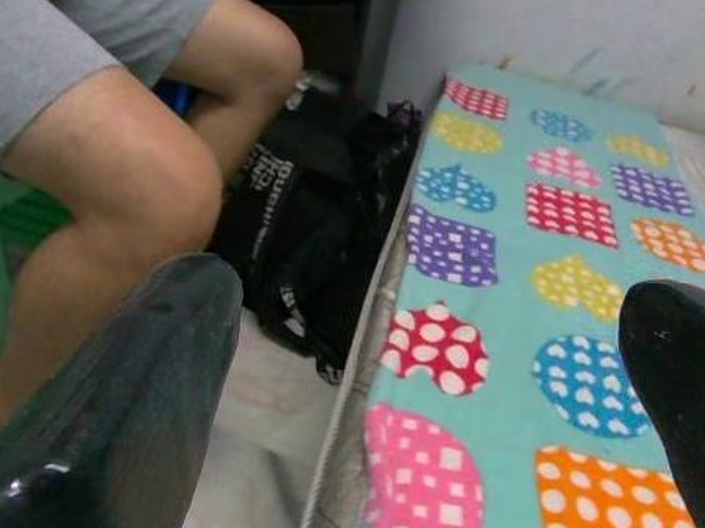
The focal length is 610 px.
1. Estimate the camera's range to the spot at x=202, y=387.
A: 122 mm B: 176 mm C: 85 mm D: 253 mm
C
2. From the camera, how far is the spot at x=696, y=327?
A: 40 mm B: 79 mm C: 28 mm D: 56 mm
B
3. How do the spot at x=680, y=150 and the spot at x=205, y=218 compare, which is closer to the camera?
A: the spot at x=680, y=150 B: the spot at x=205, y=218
B
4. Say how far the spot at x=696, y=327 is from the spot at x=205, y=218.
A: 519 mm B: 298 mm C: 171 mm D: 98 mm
A
